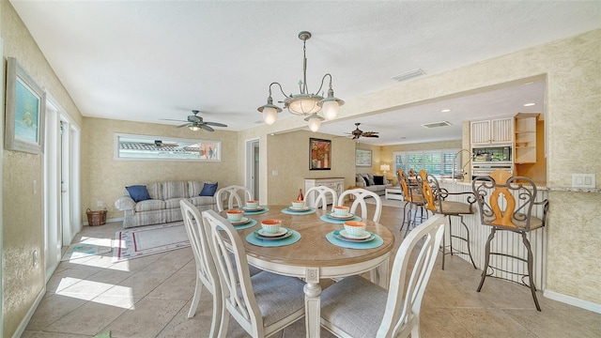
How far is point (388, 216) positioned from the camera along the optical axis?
5371mm

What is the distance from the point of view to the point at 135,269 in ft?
8.53

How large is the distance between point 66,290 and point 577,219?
15.7ft

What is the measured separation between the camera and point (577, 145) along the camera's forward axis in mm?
1852

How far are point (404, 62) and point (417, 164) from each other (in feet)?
28.3

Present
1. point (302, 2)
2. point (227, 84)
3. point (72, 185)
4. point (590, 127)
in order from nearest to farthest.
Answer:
1. point (302, 2)
2. point (590, 127)
3. point (227, 84)
4. point (72, 185)

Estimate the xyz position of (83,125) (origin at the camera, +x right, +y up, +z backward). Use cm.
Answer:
(-463, 93, -464)

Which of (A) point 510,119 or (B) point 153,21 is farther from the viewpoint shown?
(A) point 510,119

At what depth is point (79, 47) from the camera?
2.05 meters

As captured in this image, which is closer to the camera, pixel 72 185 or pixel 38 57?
pixel 38 57

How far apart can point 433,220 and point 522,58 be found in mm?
2161

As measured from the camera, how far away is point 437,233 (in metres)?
1.09

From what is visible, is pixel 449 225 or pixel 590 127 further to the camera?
pixel 449 225

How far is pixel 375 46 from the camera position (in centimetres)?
199

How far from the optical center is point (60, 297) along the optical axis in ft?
6.77

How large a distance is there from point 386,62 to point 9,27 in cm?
303

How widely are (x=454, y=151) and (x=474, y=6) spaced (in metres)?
8.81

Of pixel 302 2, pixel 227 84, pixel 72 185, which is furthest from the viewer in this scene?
pixel 72 185

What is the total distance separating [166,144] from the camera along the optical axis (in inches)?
220

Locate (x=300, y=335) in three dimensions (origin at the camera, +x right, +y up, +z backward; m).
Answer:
(0.00, -1.21, -1.59)

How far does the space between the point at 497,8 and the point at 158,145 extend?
631 cm

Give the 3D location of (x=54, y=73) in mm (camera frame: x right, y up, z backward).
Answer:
(-2958, 1148, -2625)

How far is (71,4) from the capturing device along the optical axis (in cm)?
150
